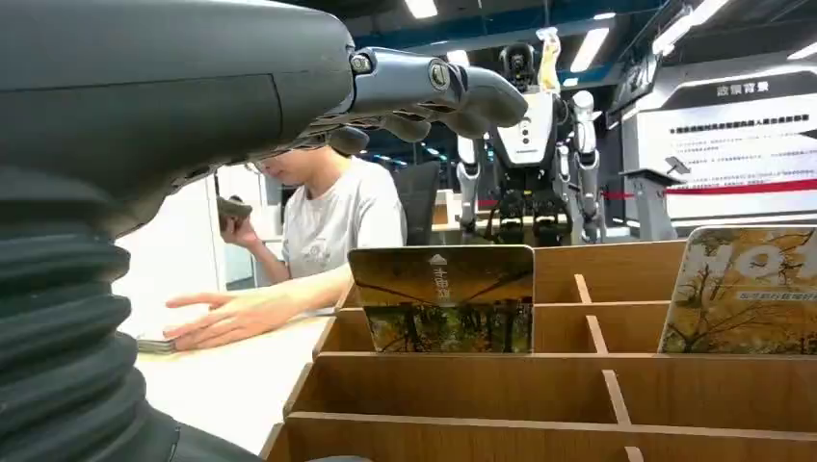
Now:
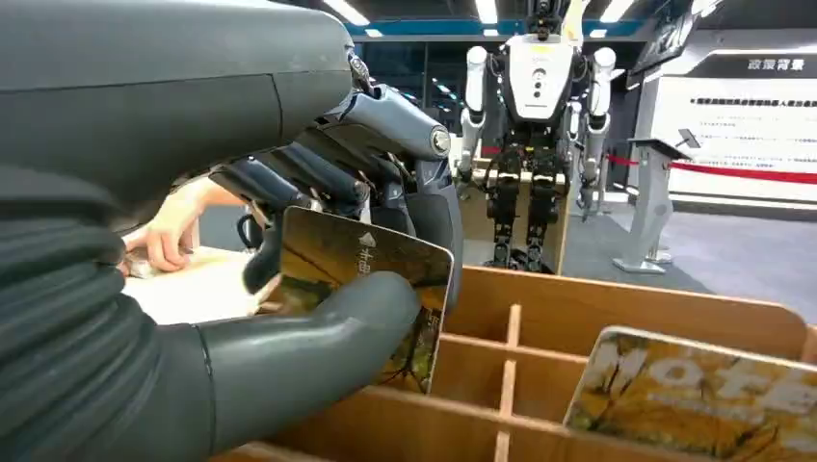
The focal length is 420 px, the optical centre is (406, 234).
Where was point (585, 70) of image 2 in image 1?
[567, 114]
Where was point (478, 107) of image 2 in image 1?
[471, 160]
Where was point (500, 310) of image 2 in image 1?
[564, 282]
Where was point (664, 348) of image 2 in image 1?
[747, 237]
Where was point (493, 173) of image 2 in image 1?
[495, 221]
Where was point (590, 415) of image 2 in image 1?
[684, 334]
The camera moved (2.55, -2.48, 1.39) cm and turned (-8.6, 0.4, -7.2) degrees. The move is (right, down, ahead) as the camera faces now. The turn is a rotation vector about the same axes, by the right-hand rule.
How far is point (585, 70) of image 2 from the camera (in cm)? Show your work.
In image 1: (567, 114)
Lens distortion: small
Corrected for the turn = (567, 114) rotated by (8.6, -0.4, 7.2) degrees = (591, 65)
Shift in x = 591 − 585 = 6 px, too small to triangulate
Estimated depth ≈ 178.1 cm
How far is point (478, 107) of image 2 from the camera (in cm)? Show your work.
In image 1: (471, 160)
Lens distortion: small
Corrected for the turn = (471, 160) rotated by (8.6, -0.4, 7.2) degrees = (484, 102)
Shift in x = 484 − 478 = 6 px, too small to triangulate
Estimated depth ≈ 184.3 cm
